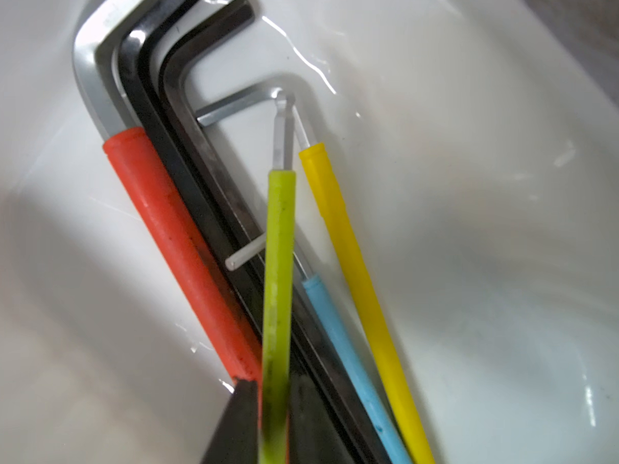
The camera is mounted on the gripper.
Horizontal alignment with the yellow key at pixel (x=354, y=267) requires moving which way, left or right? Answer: Right.
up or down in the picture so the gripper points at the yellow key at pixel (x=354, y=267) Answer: Up.
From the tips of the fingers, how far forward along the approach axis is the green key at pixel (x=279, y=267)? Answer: Approximately 0.7 cm.
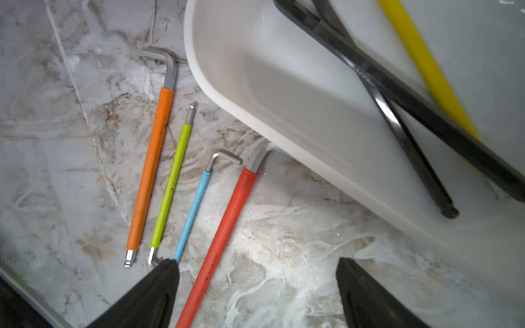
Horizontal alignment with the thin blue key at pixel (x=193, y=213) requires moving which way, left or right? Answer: Left.
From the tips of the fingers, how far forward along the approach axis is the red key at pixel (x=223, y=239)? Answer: Approximately 5.4 cm.
